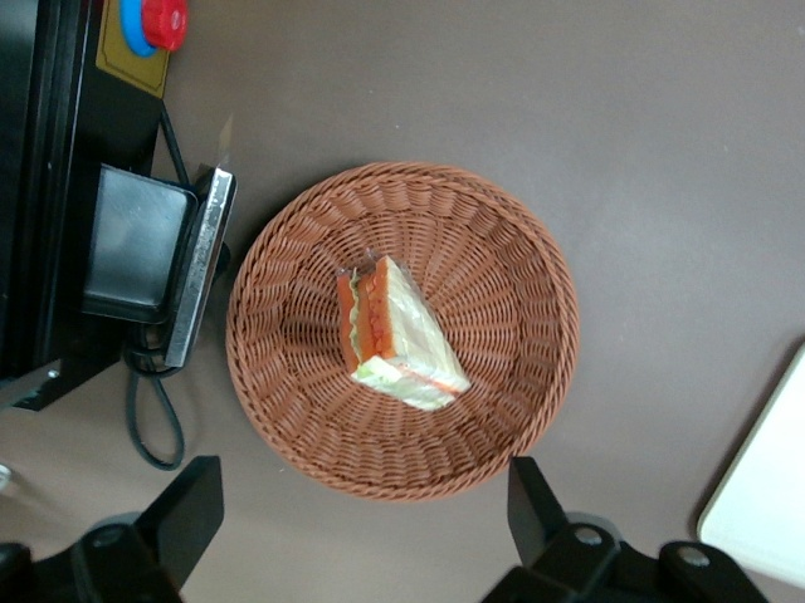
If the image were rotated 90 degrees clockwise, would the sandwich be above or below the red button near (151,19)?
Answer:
below
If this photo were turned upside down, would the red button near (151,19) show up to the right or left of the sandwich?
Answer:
right
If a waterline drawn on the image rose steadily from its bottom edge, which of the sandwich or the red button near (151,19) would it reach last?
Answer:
the red button
